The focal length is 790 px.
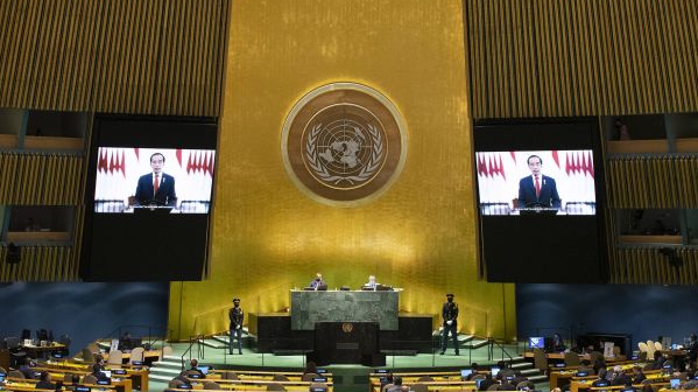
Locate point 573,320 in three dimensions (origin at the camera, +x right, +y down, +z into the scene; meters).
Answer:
(6.05, 3.34, 21.21)

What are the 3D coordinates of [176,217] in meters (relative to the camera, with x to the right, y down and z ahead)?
(-4.13, 0.52, 18.78)

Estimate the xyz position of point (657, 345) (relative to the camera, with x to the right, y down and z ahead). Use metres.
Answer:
(7.24, 3.51, 18.48)

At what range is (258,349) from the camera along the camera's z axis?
19.1 m

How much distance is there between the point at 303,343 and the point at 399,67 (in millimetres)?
8031

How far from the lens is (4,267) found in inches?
727

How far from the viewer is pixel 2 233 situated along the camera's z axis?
1890cm

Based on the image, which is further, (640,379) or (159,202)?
(159,202)

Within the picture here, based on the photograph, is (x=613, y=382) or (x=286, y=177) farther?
(x=286, y=177)

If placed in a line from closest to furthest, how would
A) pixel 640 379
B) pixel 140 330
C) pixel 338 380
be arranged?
pixel 640 379, pixel 338 380, pixel 140 330

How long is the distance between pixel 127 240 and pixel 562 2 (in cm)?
1190

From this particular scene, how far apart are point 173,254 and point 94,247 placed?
179 cm

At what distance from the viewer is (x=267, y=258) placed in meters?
21.3

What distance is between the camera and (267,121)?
842 inches

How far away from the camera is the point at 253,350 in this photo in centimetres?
1919

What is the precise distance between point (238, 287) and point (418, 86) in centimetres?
734

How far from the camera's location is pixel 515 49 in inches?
760

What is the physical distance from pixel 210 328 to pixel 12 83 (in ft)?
25.5

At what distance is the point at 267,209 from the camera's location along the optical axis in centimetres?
2140

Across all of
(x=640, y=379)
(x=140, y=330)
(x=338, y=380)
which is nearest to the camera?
(x=640, y=379)

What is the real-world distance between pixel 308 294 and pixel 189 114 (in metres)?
5.24

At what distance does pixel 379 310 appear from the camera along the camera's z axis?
62.5ft
